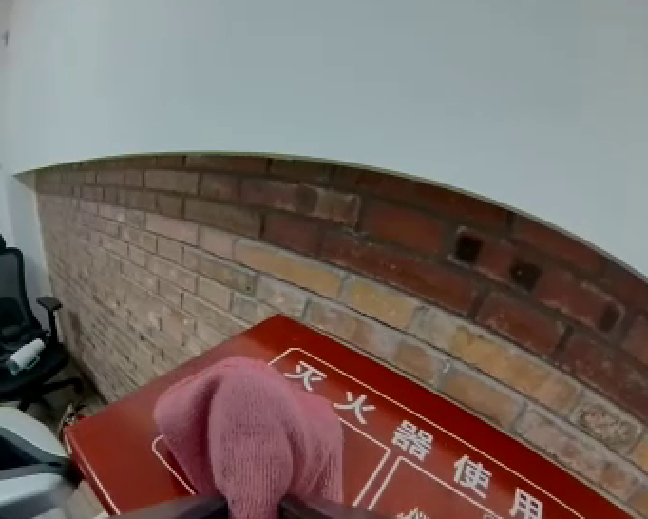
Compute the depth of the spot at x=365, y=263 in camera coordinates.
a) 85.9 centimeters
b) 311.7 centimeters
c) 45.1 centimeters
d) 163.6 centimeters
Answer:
c
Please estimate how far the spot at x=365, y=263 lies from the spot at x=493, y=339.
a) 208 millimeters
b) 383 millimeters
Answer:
a
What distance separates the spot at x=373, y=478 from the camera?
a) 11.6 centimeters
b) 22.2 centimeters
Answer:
a
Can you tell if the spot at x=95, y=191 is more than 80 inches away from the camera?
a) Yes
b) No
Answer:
b
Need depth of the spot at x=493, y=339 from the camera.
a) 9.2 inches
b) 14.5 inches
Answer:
b
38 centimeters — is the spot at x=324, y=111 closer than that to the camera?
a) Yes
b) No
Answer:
a
